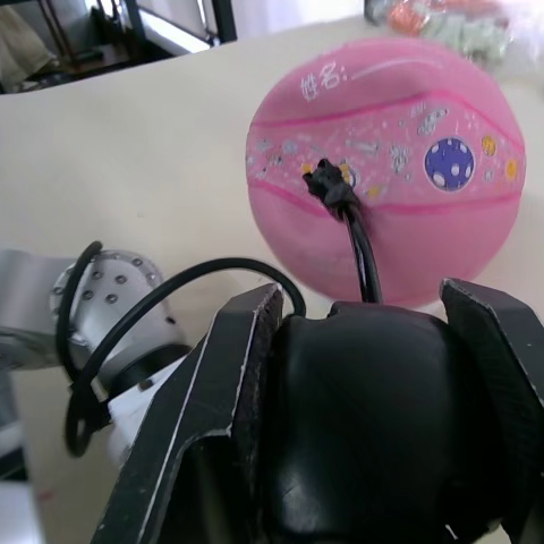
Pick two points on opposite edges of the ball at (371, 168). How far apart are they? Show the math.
Physical size ≈ 16.5 cm
Endpoints: (246, 157), (523, 182)
Size in the image = √((523 − 246)² + (182 − 157)²) = 278 px
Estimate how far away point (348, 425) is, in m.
0.066
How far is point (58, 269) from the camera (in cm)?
24.0
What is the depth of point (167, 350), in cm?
22.1
